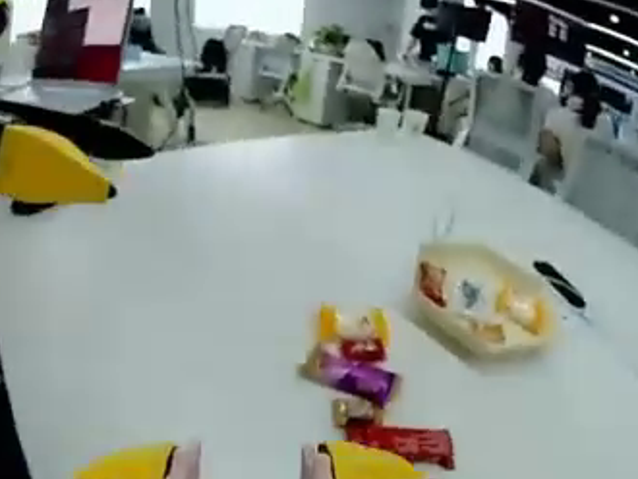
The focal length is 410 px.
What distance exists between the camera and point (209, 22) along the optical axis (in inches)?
178.14

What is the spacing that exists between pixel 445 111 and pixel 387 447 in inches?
166.80

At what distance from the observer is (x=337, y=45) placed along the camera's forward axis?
3.974 metres

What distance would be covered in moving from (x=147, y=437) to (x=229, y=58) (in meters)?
2.582

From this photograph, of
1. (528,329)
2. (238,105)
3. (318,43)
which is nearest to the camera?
(528,329)

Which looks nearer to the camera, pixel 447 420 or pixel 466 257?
pixel 447 420

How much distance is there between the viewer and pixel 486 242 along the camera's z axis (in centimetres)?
65.6

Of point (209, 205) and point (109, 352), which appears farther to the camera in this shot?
point (209, 205)

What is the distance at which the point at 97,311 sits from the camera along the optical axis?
35.8 cm

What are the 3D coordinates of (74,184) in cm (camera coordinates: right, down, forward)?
(-8.5, -2.0, 12.4)

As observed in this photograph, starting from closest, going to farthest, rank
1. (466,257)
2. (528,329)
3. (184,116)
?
(528,329) < (466,257) < (184,116)

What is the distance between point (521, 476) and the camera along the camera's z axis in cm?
28.0

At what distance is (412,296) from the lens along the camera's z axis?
452 mm

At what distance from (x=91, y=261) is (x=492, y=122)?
7.234 ft

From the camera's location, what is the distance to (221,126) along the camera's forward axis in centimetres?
362.3

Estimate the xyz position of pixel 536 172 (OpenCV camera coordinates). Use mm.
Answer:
(1227, -373, 2042)

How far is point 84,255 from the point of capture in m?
0.430

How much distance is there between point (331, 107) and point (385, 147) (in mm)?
3146

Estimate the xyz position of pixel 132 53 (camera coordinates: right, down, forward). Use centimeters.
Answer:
(-113.9, -121.4, 222.1)

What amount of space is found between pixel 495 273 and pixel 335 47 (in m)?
3.980

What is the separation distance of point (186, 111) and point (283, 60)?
2.262 meters

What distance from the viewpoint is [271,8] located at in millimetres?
4927

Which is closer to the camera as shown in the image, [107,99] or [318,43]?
[107,99]
